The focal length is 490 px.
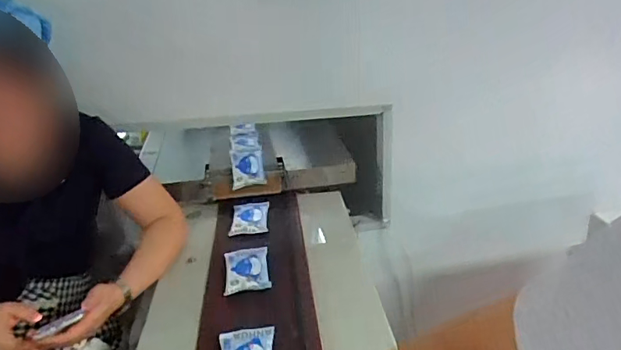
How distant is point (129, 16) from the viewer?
852 millimetres

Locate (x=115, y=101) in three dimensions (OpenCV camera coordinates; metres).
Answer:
(-0.469, -0.176, 1.187)

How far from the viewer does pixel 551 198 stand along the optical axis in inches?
59.47

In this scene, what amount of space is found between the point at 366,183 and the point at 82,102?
0.757 meters

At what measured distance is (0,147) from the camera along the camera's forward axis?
931 millimetres

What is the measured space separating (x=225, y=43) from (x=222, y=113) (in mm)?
345

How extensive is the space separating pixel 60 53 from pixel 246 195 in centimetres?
53.3

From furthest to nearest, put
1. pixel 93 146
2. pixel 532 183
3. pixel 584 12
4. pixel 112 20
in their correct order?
pixel 532 183, pixel 584 12, pixel 93 146, pixel 112 20

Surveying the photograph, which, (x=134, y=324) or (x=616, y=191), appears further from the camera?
(x=616, y=191)

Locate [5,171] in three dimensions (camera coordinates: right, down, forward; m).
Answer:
(-0.596, -0.007, 0.970)

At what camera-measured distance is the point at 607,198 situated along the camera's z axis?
1.575 m

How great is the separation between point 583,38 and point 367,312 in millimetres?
986

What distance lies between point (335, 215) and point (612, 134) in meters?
0.905

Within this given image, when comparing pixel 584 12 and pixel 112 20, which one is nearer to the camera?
pixel 112 20

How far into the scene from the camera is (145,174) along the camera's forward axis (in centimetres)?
110.0

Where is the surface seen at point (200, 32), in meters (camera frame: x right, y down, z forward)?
(-0.182, -0.237, 0.814)

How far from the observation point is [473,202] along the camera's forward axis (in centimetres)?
142.8

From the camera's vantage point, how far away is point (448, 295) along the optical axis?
1.561 metres

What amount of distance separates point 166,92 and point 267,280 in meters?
0.482

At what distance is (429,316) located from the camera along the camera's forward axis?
157.8 centimetres

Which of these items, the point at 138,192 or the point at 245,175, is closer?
the point at 138,192

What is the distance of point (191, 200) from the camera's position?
1.276m

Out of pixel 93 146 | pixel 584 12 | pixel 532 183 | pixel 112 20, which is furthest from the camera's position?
pixel 532 183
